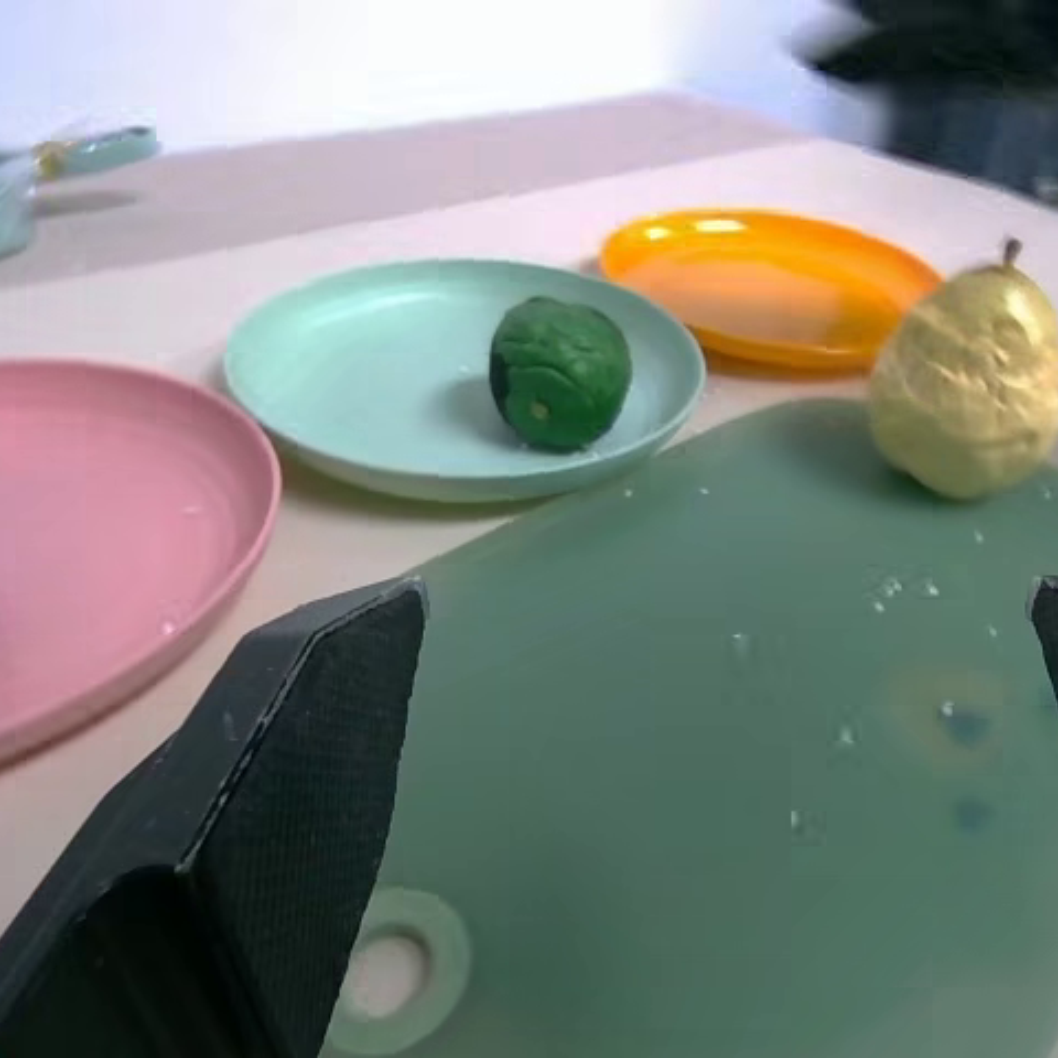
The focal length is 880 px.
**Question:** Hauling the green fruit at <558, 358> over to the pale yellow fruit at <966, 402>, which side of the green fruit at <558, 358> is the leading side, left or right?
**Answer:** right

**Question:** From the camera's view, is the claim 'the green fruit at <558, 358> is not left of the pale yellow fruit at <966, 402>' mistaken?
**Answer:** yes

